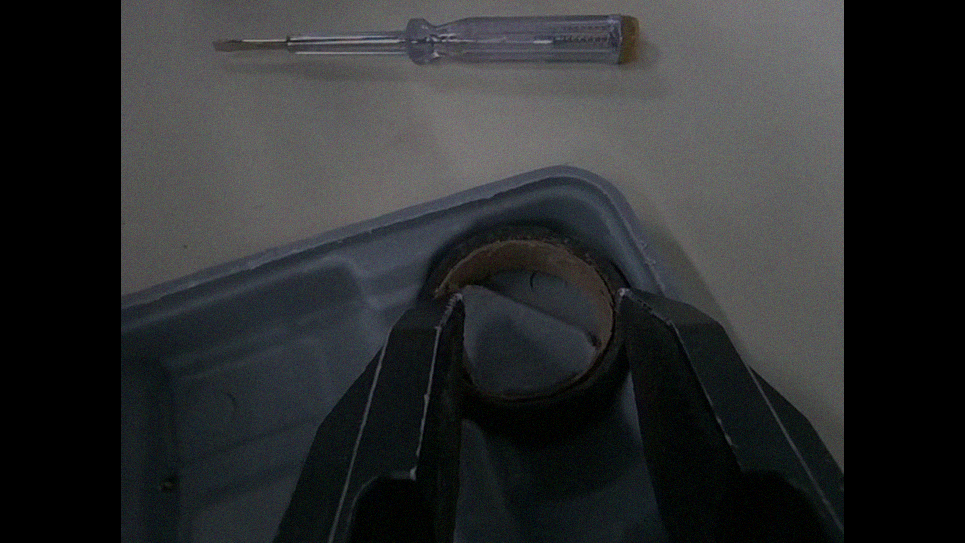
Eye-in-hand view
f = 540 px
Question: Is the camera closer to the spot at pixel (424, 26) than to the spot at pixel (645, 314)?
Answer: no

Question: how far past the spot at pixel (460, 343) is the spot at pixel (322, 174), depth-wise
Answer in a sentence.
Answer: Compared with the spot at pixel (460, 343), the spot at pixel (322, 174) is farther from the lens by 42 mm.

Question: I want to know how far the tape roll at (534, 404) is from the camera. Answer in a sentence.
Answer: The tape roll at (534, 404) has a depth from the camera of 97 mm.

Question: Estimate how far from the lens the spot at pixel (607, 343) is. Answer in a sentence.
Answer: Along the camera's viewing axis, the spot at pixel (607, 343) is 100 mm out.

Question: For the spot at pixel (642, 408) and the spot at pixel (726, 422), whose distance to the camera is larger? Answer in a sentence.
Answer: Between the spot at pixel (642, 408) and the spot at pixel (726, 422), the object deeper in the scene is the spot at pixel (642, 408).

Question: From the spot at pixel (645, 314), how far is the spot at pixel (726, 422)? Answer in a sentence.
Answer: The distance separating the spot at pixel (645, 314) and the spot at pixel (726, 422) is roughly 28 mm.

